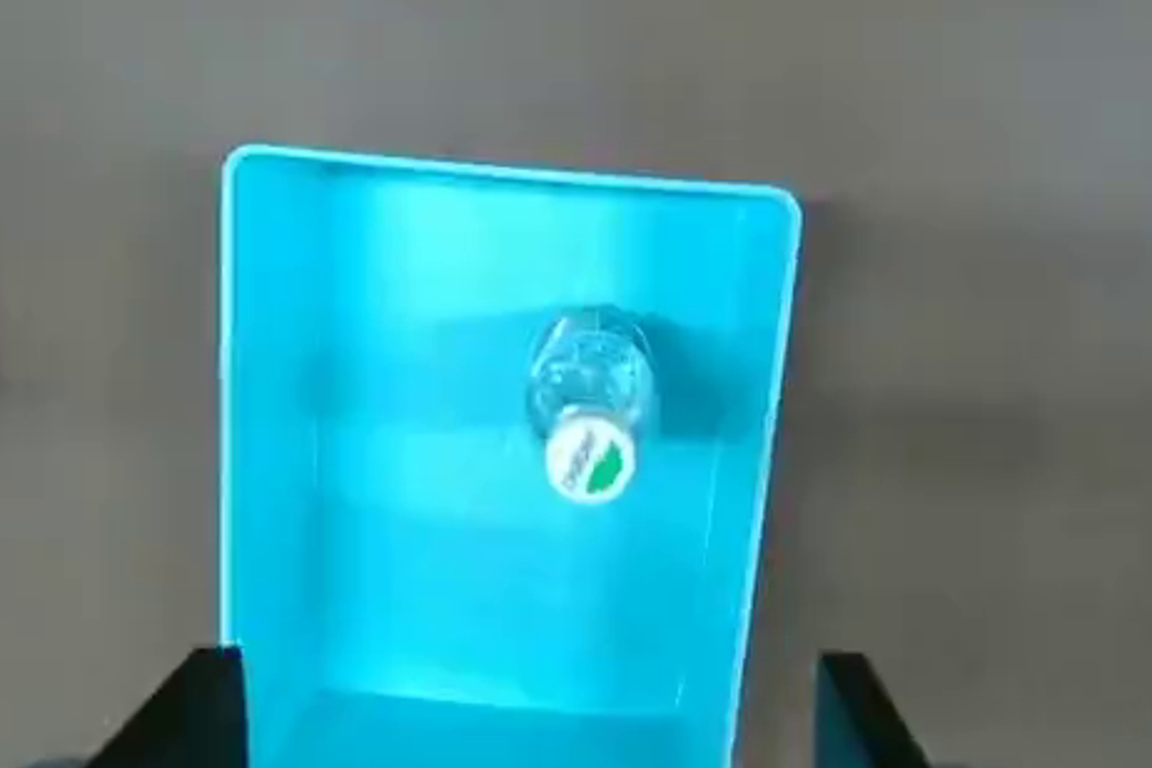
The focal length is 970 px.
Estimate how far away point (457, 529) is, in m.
0.542
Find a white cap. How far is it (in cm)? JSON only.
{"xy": [592, 457], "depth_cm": 34.9}
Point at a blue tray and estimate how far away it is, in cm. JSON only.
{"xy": [487, 657], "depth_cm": 55.8}
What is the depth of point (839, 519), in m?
0.533
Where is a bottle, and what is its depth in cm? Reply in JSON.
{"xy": [592, 377], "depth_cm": 40.3}
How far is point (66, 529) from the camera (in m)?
0.552
